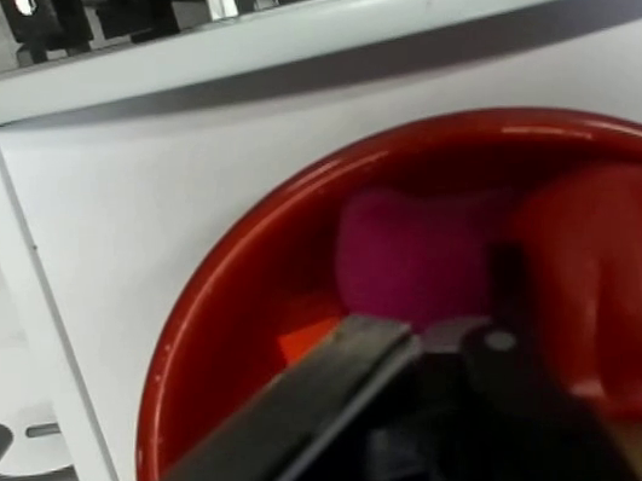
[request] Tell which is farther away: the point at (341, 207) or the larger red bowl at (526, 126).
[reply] The point at (341, 207)
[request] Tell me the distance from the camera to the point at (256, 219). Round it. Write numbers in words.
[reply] Eighteen centimetres
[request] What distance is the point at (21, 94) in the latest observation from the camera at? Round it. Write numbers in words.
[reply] Twenty-one centimetres
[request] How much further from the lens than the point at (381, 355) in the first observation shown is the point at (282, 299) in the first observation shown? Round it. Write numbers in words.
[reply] Eight centimetres
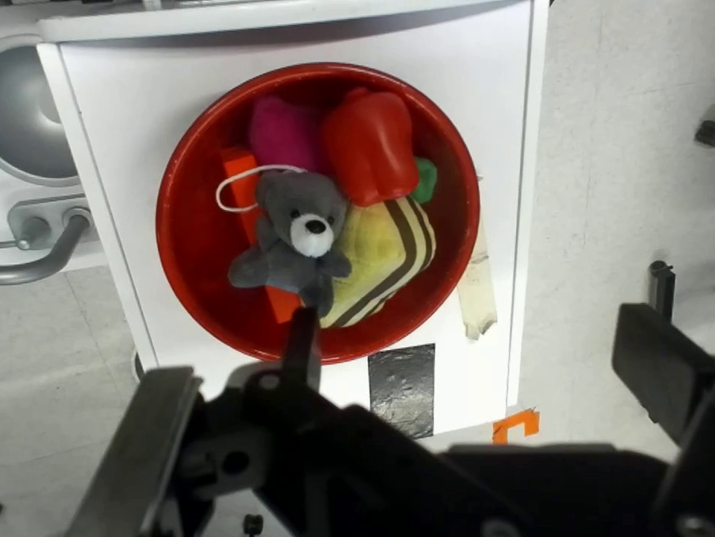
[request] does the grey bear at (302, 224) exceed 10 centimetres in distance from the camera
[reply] Yep
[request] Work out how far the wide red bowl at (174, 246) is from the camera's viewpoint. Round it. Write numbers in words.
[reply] Twenty-six centimetres
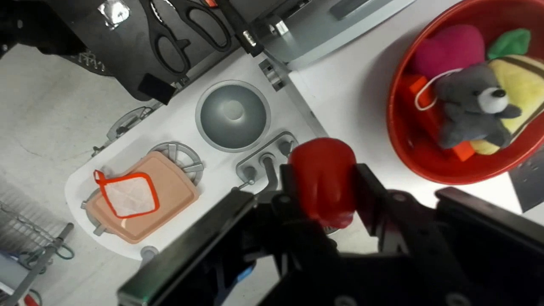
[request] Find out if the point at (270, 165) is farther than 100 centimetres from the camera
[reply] Nope
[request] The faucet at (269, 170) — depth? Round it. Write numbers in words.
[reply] Sixty-six centimetres
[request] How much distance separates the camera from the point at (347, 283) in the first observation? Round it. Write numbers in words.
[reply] Nineteen centimetres
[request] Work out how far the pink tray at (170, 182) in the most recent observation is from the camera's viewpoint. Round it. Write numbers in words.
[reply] Seventy centimetres
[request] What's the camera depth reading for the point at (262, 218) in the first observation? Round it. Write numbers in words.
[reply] Eighteen centimetres
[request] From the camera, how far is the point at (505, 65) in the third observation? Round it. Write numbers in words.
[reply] Twenty-four centimetres
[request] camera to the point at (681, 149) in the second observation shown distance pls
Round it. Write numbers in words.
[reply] One hundred twenty-four centimetres
